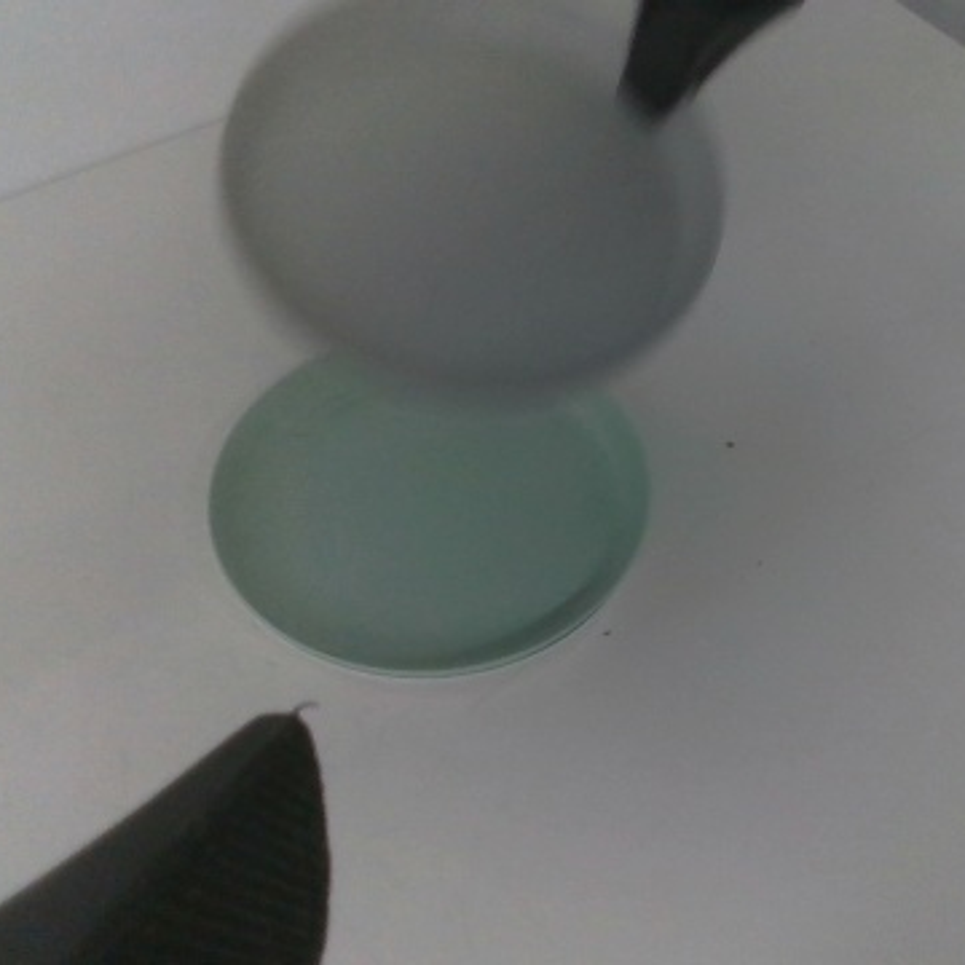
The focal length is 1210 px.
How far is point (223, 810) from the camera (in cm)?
9.5
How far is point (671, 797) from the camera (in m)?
0.47
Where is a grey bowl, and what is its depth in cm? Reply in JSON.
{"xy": [478, 191], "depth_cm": 41.6}
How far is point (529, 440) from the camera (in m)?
0.56
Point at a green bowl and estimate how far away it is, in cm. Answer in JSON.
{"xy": [427, 524], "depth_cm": 53.0}
